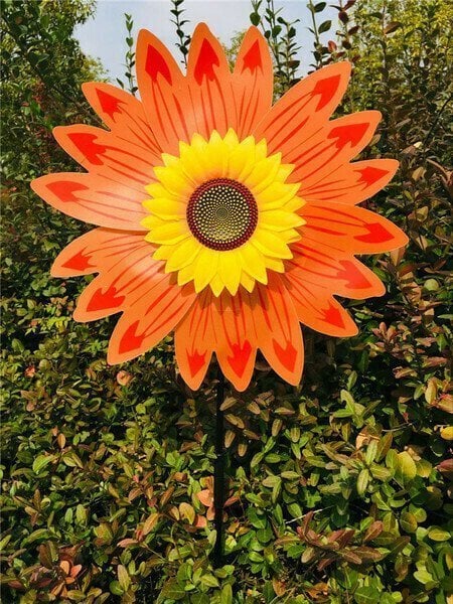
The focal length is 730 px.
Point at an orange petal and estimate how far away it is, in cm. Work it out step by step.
Pixel: (163, 93)
Endpoints: (145, 29), (177, 153)
Size in pixels = sqrt((177 - 145)^2 + (153 - 29)^2) = 128 px
Physical size ≈ 13.0 cm
Depth = focal length * physical size / size in pixels = 730 * 13.0 / 128 = 74.1 cm
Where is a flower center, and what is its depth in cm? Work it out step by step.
Pixel: (221, 213)
Endpoints: (212, 179), (232, 249)
Size in pixels = sqrt((232 - 212)^2 + (249 - 179)^2) = 73 px
Physical size ≈ 7.0 cm
Depth = focal length * physical size / size in pixels = 730 * 7.0 / 73 = 70.0 cm
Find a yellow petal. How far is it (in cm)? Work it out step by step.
Pixel: (279, 219)
Endpoints: (259, 218), (303, 220)
Size in pixels = sqrt((303 - 259)^2 + (220 - 218)^2) = 44 px
Physical size ≈ 4.2 cm
Depth = focal length * physical size / size in pixels = 730 * 4.2 / 44 = 69.7 cm
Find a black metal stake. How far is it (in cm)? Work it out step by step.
Pixel: (218, 474)
Endpoints: (216, 567), (218, 367)
Size in pixels = sqrt((218 - 216)^2 + (567 - 367)^2) = 200 px
Physical size ≈ 22.1 cm
Depth = focal length * physical size / size in pixels = 730 * 22.1 / 200 = 80.7 cm
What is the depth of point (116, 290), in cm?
72.8
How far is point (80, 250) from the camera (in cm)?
74.5
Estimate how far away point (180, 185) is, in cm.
70.7
